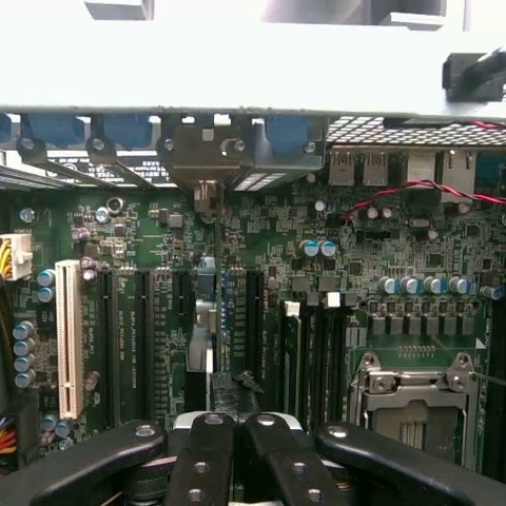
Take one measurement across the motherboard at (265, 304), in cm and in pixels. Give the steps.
Real size ≈ 27.3 cm
Endpoints: (13, 294), (491, 313)
Size in the image = √((491 - 13)² + (313 - 294)²) = 478 px
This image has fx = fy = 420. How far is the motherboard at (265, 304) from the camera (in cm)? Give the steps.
Distance from the camera = focal length · real size / size in the image = 420 · 27.3 / 478 = 24.0 cm
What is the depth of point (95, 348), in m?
0.234
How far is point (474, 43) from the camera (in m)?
0.080
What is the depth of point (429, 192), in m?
0.230
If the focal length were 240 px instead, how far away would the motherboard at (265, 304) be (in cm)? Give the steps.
Distance from the camera = focal length · real size / size in the image = 240 · 27.3 / 478 = 13.7 cm
